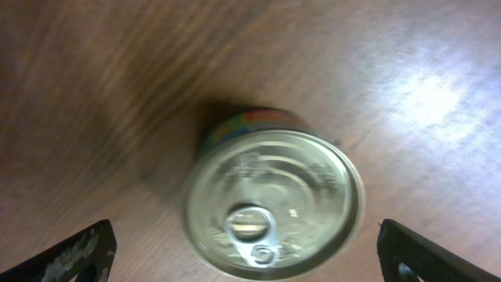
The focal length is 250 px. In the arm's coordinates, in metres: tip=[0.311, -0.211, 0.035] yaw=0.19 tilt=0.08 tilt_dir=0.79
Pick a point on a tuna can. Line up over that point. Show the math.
Tuna can: at (274, 204)
Spot straight below the gripper: (246, 210)
Offset right in the image ≈ 0.012 m
Offset up in the image ≈ 0.002 m
Image right, in the arm's axes = (cos(yaw), sin(yaw)) = (cos(0.19), sin(0.19)) = (0.982, 0.189)
Image up, in the arm's axes = (-sin(yaw), cos(yaw)) = (-0.189, 0.982)
Move = offset right × image right + offset up × image up = 0.012 × (0.982, 0.189) + 0.002 × (-0.189, 0.982) = (0.011, 0.004) m
Goal = tip + move = (0.311, -0.211) + (0.011, 0.004) = (0.322, -0.207) m
Length of the move = √(0.011² + 0.004²) = 0.012 m
Already lined up (within 0.02 m)? 0.012 < 0.02, so yes
